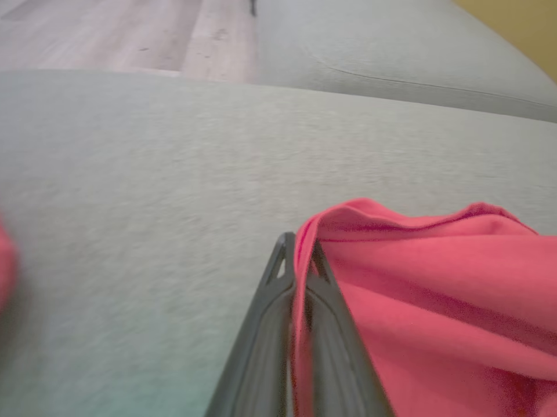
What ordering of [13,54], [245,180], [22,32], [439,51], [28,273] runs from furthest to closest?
1. [22,32]
2. [13,54]
3. [439,51]
4. [245,180]
5. [28,273]

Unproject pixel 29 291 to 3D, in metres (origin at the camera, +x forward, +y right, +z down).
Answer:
(0.119, -0.103, 0.035)

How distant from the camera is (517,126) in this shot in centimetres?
27.7

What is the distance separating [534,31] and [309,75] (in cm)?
61.8

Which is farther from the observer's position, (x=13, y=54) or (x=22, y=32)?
(x=22, y=32)

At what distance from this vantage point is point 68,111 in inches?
8.18

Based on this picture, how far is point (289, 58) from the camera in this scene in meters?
0.479

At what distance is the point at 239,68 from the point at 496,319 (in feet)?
3.793

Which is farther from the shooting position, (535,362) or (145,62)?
(145,62)

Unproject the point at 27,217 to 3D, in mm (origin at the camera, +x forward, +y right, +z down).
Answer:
(143, -123, 4)

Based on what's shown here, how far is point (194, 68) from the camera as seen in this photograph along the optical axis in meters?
1.038

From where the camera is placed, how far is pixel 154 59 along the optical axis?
1037mm

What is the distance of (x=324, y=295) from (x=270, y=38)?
676 millimetres

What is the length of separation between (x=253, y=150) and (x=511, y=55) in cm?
66.1

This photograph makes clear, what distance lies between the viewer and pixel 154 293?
4.86 inches

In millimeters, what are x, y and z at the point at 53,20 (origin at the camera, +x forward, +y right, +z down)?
(1140, -882, -738)

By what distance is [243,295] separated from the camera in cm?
12.6

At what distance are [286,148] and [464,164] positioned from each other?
0.455 ft

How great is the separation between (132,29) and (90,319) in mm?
1394

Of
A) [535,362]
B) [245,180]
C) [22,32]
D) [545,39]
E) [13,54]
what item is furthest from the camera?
[22,32]

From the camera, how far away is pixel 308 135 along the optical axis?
215 millimetres

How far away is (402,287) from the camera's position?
4.37 inches

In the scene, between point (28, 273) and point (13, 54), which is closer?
point (28, 273)
